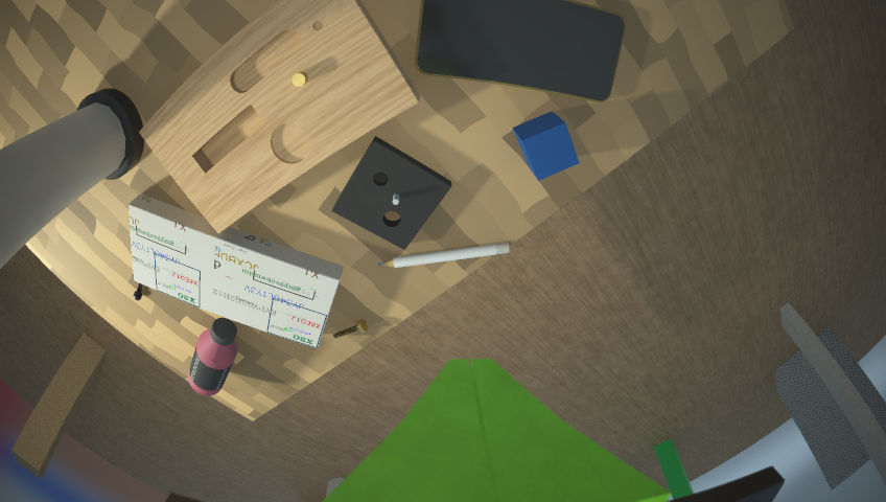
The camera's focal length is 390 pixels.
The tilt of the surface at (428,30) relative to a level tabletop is 0 degrees.
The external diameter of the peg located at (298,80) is 1.0 centimetres.
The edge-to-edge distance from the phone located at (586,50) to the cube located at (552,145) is 1.6 centimetres.
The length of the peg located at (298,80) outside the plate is 0.7 centimetres.
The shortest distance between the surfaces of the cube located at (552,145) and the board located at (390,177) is 6.6 centimetres.
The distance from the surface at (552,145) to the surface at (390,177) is 13.1 centimetres.
